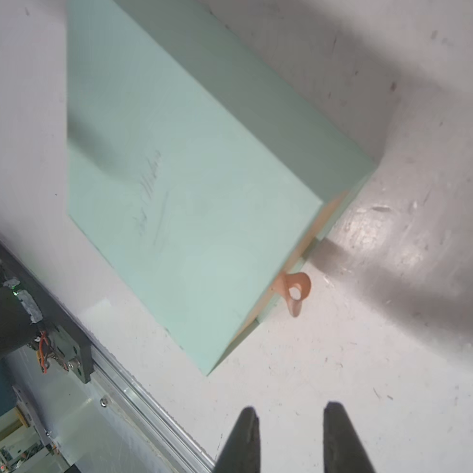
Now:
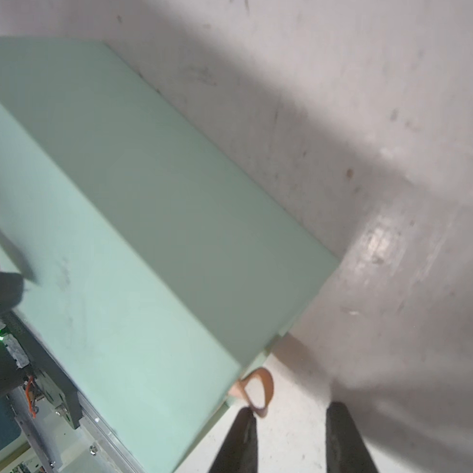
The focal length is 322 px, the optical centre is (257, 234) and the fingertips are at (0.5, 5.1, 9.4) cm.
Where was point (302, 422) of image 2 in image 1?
[329, 326]
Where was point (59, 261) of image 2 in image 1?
[149, 156]
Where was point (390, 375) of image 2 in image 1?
[413, 263]
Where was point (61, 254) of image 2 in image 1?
[154, 147]
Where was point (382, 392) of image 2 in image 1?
[404, 279]
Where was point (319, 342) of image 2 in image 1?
[353, 242]
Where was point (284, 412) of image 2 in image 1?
[313, 319]
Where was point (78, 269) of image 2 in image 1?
[169, 159]
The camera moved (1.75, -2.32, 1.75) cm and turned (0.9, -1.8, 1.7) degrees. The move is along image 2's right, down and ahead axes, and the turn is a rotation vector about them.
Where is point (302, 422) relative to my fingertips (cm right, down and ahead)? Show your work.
Match in image 1: (329, 326)
Lens distortion: small
Without the rotation = (329, 326) rotated by (-0.9, 1.8, -1.7) degrees = (343, 330)
Parallax in y = 330 − 422 = -92 px
Pixels from centre = 330 − 234 = 96 px
Depth = (focal length × move down − pixels from centre × move ahead) / parallax = (322 × (-2.32) − 96 × 1.75) / (-92) = (-747.04 − 168) / (-92) = -915.04 / (-92) = 9.9 cm
Right of the camera ≈ 1.4 cm
Down from the camera ≈ 5.4 cm
Offset = (right, down, depth) − fingertips = (1.4, 5.4, 9.9) − (0.5, 5.1, 9.4) = (0.9, 0.3, 0.5) cm
Between the fingers? yes
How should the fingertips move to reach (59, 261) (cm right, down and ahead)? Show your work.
Match in image 1: (149, 156)
Lens distortion: small
Without the rotation = (149, 156) rotated by (-0.9, 1.8, -1.7) degrees = (158, 165)
Parallax in x = 158 − 59 = 99 px
Pixels from centre = 158 − 257 = -99 px
Depth = (focal length × move right − pixels from centre × move ahead) / parallax = (322 × 1.75 − (-99) × 1.75) / 99 = (563.5 − (-173.25)) / 99 = 736.75 / 99 = 7.4 cm
Right of the camera = (x − centre x) × depth / focal length = (59 − 257) × 7.4 / 322 = -4.6 cm
Down from the camera = (y − centre y) × depth / focal length = (261 − 234) × 7.4 / 322 = 0.6 cm
Offset = (right, down, depth) − fingertips = (-4.6, 0.6, 7.4) − (0.5, 5.1, 9.4) = (-5.1, -4.5, -2.0) cm
Between the fingers? no
